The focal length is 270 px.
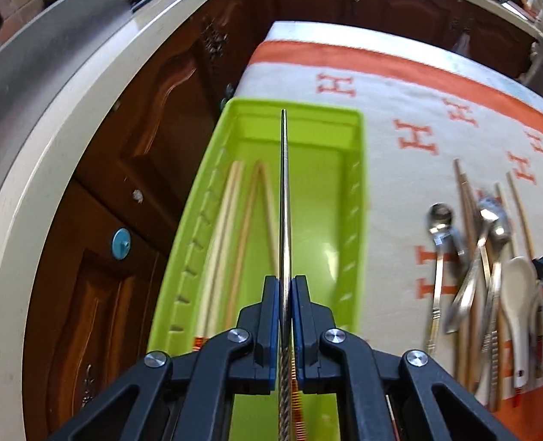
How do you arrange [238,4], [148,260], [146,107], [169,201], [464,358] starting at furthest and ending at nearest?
[238,4] > [169,201] > [148,260] > [146,107] > [464,358]

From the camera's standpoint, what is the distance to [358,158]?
192 mm

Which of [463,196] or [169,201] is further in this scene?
[169,201]

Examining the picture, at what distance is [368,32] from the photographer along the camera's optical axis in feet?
1.200

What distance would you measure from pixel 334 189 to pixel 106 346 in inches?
12.68

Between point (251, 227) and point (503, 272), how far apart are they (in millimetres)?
242

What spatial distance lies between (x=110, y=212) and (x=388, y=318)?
0.981 ft

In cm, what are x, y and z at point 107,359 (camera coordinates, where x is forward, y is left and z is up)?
(25.3, 20.8, -17.5)

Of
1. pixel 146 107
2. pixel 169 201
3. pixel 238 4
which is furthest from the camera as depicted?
pixel 238 4

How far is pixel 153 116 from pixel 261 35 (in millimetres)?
689

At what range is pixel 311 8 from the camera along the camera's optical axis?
654 millimetres

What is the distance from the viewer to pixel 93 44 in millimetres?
204

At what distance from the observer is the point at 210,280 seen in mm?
188

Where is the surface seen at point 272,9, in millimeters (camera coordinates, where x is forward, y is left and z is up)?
(678, 3, 703)

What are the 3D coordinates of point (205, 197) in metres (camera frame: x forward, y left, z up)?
(0.191, 0.048, 0.017)

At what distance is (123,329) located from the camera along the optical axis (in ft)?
0.956

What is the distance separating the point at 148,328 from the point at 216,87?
0.506 meters

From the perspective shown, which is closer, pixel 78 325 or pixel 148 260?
pixel 78 325

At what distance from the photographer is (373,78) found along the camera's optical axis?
0.294 meters

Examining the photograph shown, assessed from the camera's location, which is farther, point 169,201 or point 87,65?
point 169,201

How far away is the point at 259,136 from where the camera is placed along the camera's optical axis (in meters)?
0.244

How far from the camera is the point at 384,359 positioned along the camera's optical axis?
0.069 metres

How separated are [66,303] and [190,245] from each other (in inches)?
6.39
